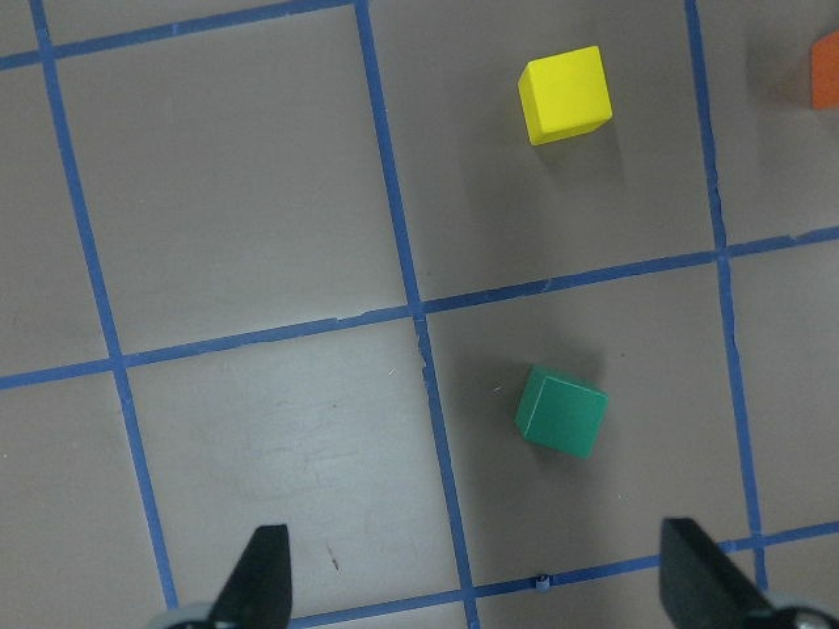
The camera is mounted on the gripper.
Question: Jaw opening for the green cube at pixel (560, 406)?
(A) 35 millimeters (B) 60 millimeters
Answer: (B) 60 millimeters

Question: The yellow cube at pixel (564, 91): how wide?
(A) 58 millimeters (B) 112 millimeters (C) 30 millimeters (D) 218 millimeters
Answer: (A) 58 millimeters

